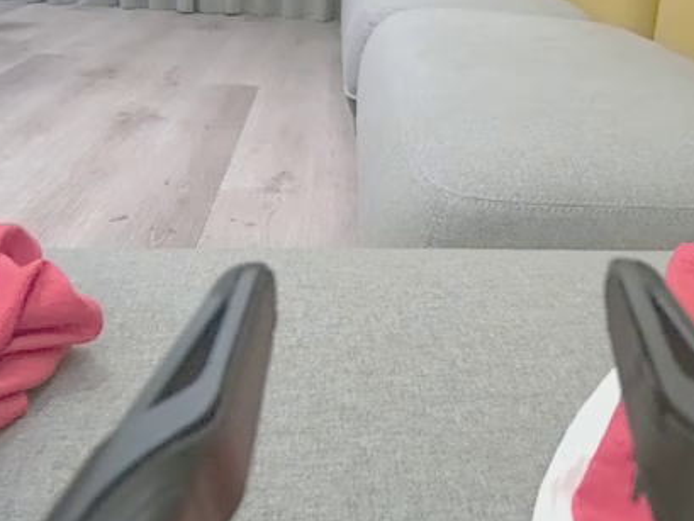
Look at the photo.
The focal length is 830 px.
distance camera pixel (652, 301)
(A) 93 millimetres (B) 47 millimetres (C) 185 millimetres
(A)
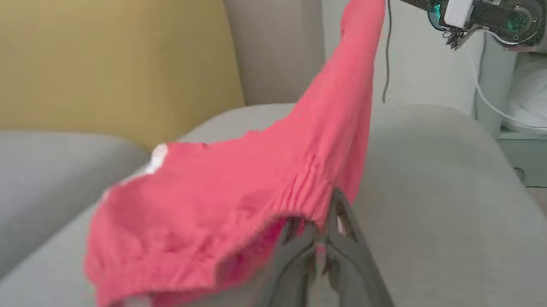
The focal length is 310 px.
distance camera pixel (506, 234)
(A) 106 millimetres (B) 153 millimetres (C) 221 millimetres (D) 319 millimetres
(C)
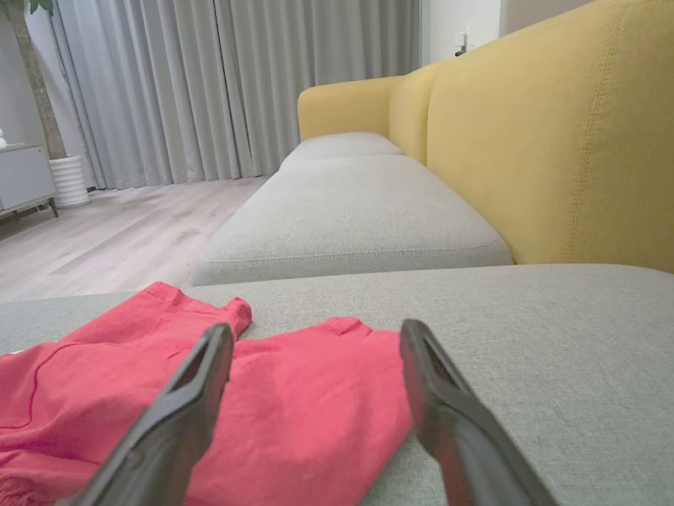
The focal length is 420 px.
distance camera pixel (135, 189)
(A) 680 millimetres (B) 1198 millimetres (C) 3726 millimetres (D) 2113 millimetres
(C)
